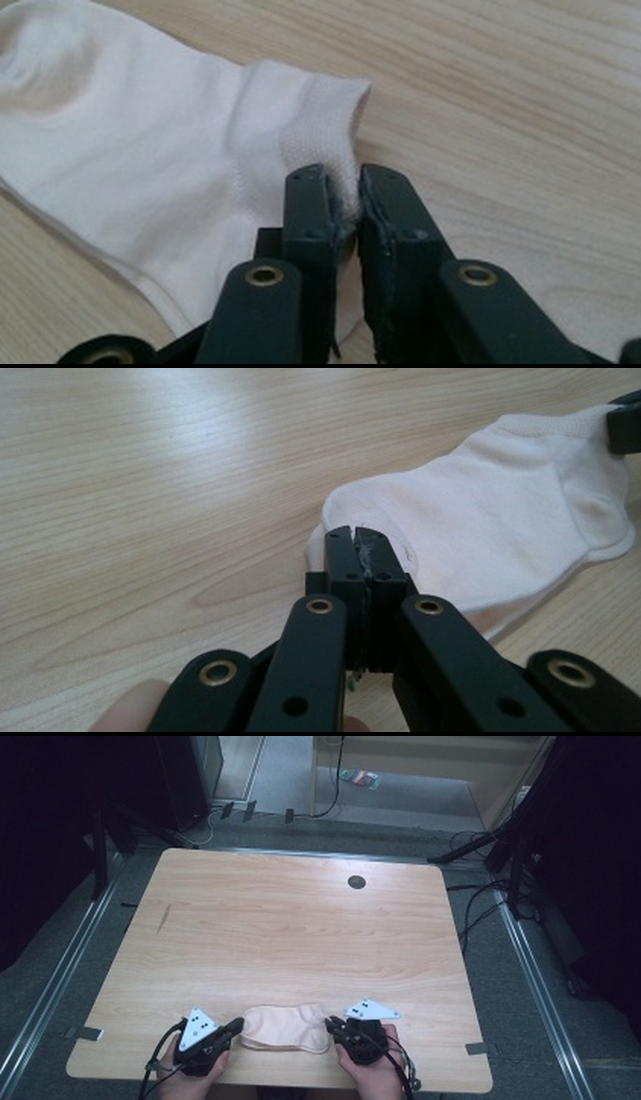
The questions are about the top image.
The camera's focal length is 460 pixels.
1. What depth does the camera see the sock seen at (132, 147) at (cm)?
The z-distance from the camera to the sock seen at (132, 147) is 16.6 cm.
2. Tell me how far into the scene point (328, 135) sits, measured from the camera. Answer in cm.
Seen from the camera, point (328, 135) lies at a depth of 11.7 cm.
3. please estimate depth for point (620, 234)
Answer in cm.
Point (620, 234) appears at a camera distance of 13.0 cm.
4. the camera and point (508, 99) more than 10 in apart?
no
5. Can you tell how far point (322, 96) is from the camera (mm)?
From the lens, point (322, 96) is about 135 mm away.
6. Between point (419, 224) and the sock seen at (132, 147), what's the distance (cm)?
The straight-line distance between point (419, 224) and the sock seen at (132, 147) is 12.3 cm.
